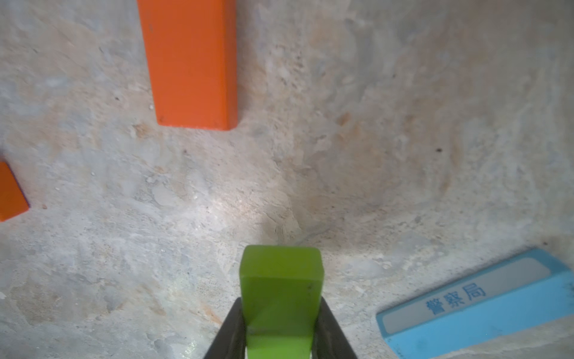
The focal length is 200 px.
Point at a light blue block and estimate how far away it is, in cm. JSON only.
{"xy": [471, 319], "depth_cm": 10.3}
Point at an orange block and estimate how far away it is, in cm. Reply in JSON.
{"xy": [188, 29], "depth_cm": 6.6}
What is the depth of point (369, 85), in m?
0.081
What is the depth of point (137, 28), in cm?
8.1
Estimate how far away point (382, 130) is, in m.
0.087
